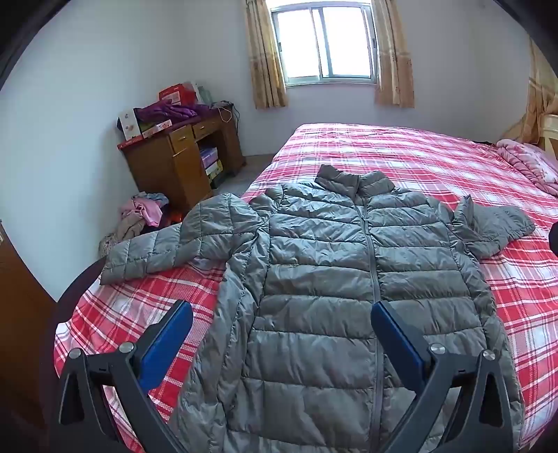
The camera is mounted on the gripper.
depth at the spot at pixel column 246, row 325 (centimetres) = 25.7
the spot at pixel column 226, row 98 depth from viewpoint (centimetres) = 190.0
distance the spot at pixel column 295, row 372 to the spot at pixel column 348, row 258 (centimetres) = 18.5
